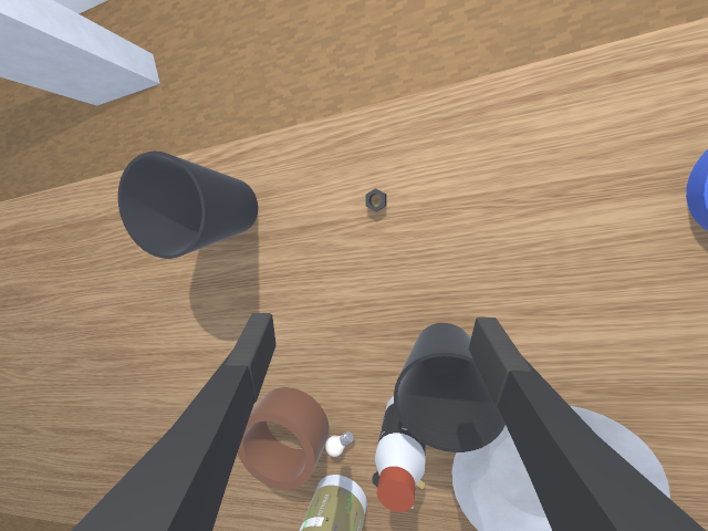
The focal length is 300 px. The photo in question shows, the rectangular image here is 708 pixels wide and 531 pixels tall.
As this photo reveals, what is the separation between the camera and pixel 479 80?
0.863 ft

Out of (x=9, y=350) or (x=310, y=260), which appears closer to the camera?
(x=310, y=260)

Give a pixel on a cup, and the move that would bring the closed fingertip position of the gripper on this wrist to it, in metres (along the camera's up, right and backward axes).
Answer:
(446, 393), offset (-0.090, 0.079, -0.143)

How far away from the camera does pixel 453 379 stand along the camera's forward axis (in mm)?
306

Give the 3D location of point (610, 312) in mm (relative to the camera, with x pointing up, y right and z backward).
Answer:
(-42, 229, -272)

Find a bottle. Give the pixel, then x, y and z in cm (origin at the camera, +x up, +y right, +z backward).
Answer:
(398,462), at (-16.5, 3.7, -25.4)

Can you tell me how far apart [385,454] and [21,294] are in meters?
0.58

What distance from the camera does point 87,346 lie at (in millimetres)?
447

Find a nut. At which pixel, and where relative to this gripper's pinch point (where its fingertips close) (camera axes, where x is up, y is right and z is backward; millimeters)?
(371, 195), offset (100, 7, -146)

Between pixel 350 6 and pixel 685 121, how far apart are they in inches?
49.39

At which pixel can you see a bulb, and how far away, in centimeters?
[337,444], 35.0 centimeters

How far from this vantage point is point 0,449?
556mm

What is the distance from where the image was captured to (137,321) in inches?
16.29

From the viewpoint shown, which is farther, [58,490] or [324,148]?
[58,490]

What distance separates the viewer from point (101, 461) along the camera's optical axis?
0.49 metres

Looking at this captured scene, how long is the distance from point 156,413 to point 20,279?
289 millimetres

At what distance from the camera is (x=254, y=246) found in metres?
0.35

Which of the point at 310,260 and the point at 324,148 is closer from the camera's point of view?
the point at 324,148

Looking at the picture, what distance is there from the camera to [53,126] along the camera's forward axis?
1.56m

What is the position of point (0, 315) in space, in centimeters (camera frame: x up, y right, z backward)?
(-8.0, -56.2, -48.3)

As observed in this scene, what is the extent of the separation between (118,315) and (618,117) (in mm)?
597
